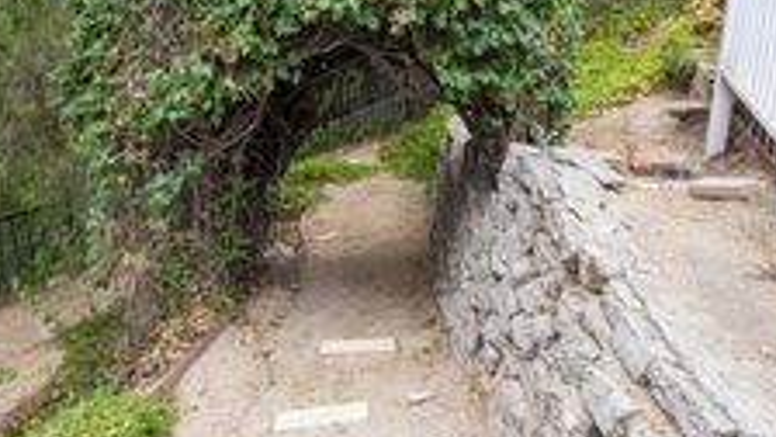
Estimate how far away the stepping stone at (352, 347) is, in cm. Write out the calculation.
Endpoints: (318, 348), (396, 345)
Real size ≈ 40.6 cm
Apparent size = √((396 − 318)² + (348 − 345)²) = 78 px
Focal length ≈ 790 px
Distance from the camera = focal length × real size ÷ apparent size = 790 × 40.6 ÷ 78 = 411.2 cm
